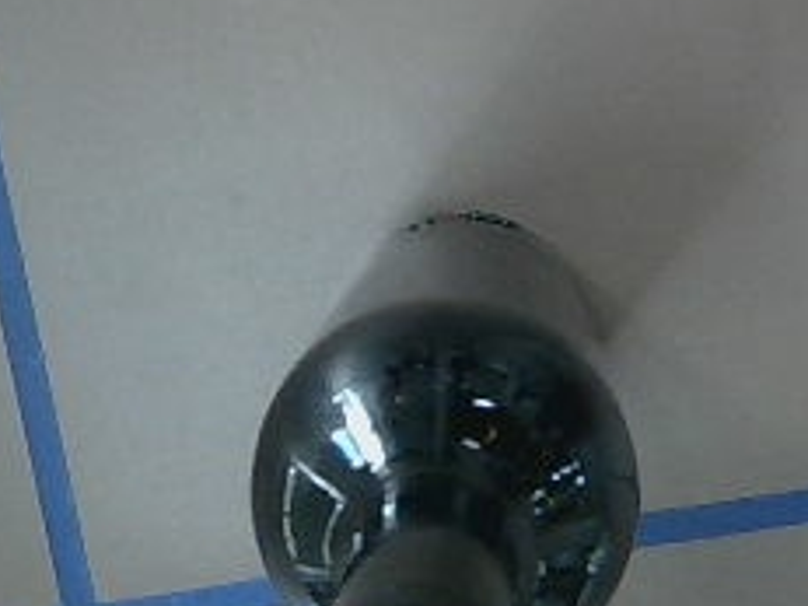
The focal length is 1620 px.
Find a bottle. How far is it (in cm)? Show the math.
Position in the image: (442, 467)
Endpoints: (264, 558), (635, 484)
Apparent size = sqrt((635 - 264)^2 + (558 - 484)^2) = 378 px
Real size: about 6.9 cm
Depth = focal length * real size / apparent size = 1620 * 6.9 / 378 = 29.6 cm
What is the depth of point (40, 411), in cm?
45.6
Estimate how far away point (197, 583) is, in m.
0.460
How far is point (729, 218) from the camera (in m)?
0.439
